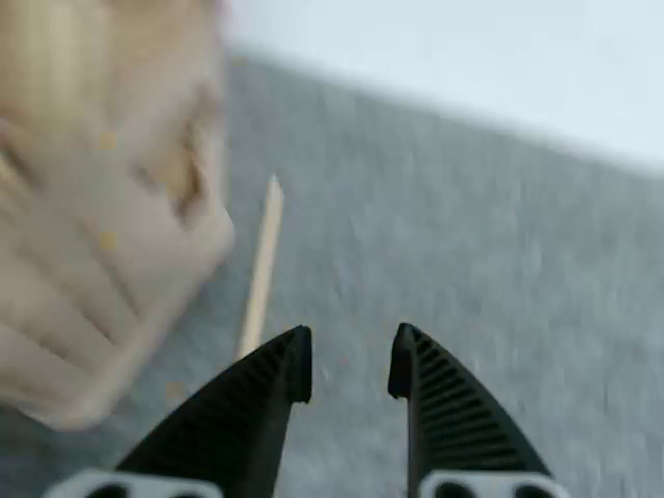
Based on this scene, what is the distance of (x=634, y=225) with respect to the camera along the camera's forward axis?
1.150 feet

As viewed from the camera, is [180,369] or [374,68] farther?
[374,68]

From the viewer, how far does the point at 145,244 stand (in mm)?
190

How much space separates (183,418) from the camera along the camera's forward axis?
90 millimetres

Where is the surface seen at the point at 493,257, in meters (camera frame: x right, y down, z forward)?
(0.100, 0.006, 0.315)

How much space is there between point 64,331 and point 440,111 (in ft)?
1.006

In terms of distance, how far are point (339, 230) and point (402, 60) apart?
0.142 m

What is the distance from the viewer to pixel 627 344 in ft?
0.981

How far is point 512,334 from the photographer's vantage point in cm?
28.8

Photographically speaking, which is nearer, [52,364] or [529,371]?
[52,364]

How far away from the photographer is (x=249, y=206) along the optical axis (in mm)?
302

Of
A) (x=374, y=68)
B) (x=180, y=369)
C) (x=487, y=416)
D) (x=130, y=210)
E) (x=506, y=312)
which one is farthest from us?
(x=374, y=68)

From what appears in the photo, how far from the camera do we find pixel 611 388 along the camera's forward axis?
28.2cm

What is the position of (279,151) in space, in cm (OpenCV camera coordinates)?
(-4.5, -6.9, 32.9)

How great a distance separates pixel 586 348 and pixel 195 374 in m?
0.234

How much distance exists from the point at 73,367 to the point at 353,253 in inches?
6.47

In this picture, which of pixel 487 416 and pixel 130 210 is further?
pixel 130 210

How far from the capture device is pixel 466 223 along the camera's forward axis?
326 mm

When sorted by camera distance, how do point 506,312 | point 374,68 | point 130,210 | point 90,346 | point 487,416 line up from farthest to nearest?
point 374,68
point 506,312
point 90,346
point 130,210
point 487,416

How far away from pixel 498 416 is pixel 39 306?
14.2 centimetres

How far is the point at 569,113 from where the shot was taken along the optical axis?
0.357 meters

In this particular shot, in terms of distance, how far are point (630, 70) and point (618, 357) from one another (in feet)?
0.630

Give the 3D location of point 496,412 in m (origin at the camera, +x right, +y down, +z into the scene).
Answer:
(0.030, 0.033, 0.094)
